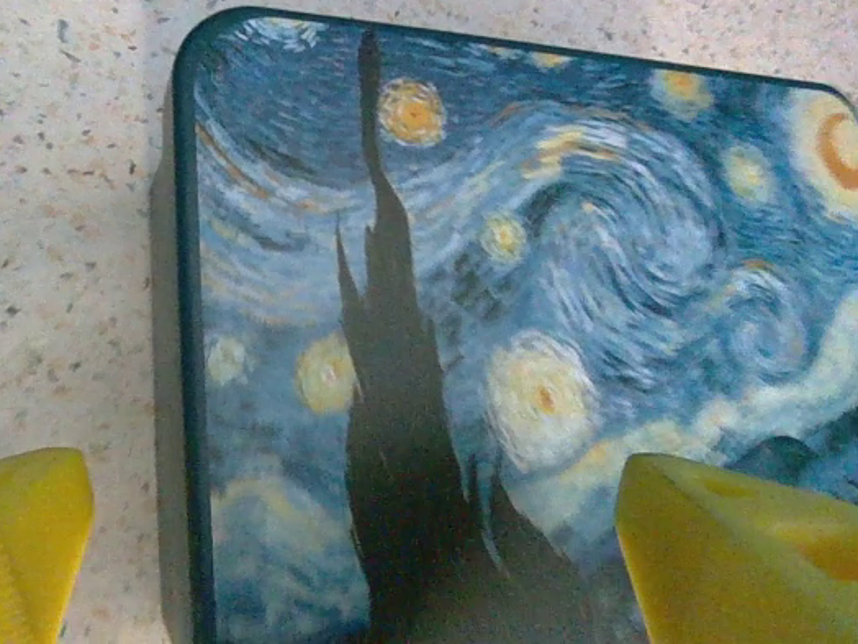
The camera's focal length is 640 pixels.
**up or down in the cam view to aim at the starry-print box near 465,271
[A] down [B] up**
B

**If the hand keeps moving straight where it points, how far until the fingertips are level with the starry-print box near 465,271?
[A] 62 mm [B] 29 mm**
B

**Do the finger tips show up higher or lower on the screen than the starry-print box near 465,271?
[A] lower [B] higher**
A

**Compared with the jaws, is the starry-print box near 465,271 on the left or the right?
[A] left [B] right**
B

